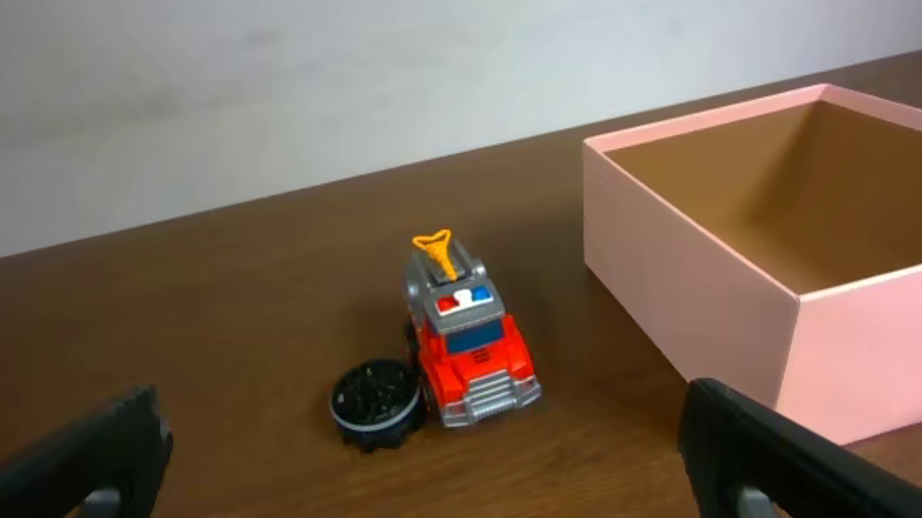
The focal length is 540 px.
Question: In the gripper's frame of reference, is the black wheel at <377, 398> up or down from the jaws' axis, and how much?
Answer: 0.153 m down

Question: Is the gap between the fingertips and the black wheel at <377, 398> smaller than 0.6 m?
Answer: yes

